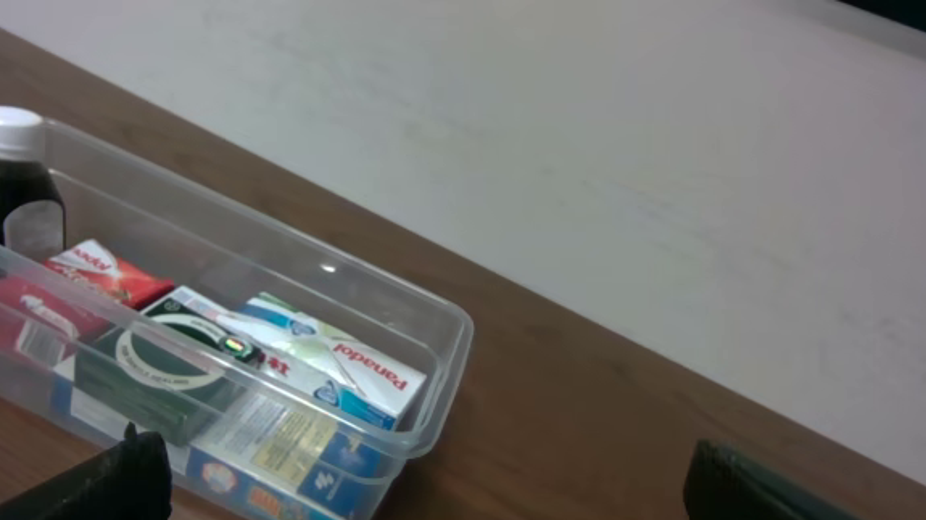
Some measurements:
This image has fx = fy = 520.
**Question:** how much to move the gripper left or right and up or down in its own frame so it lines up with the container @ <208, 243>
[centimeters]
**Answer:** Left: 15.0 cm / down: 4.9 cm

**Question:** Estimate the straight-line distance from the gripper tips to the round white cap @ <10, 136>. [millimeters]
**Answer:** 321 mm

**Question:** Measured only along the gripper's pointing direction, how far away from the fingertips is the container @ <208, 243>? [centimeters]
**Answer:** 26.1 cm

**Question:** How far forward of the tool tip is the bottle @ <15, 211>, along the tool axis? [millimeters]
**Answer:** 219 mm

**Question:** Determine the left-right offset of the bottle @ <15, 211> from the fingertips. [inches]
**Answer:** Left: 9.5 in

